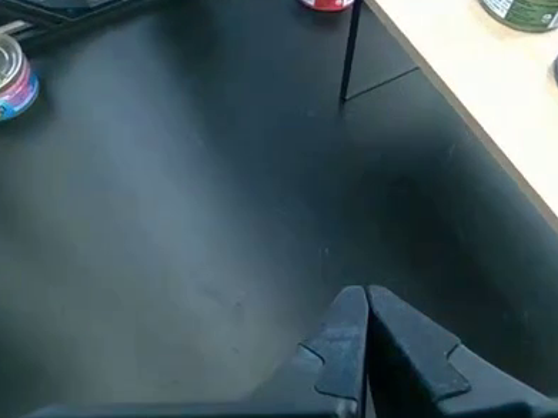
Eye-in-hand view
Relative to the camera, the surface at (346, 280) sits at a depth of 17.0 in.
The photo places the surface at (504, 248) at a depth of 17.3 in.
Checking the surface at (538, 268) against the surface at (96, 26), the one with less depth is the surface at (538, 268).
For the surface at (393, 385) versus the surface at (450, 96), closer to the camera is the surface at (393, 385).
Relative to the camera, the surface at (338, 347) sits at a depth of 2.8 in.
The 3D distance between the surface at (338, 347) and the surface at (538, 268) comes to 17.2 in.
